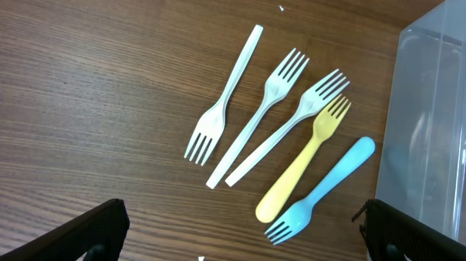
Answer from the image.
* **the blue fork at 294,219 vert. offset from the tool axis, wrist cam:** Down by 12.4 centimetres
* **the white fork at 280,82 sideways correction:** Right by 3.7 centimetres
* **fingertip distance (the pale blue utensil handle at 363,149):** 22.3 centimetres
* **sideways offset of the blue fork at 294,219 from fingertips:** Right by 4.8 centimetres
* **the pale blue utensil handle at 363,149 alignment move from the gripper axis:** Right by 12.9 centimetres, down by 7.6 centimetres
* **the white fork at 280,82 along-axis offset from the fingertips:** 19.5 centimetres
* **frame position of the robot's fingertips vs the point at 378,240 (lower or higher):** Higher
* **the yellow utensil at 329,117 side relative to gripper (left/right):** Right
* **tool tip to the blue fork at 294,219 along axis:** 11.0 centimetres
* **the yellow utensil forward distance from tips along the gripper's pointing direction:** 18.2 centimetres
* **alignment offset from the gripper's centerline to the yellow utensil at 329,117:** Right by 9.2 centimetres, down by 4.4 centimetres
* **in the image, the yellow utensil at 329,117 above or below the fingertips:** Above
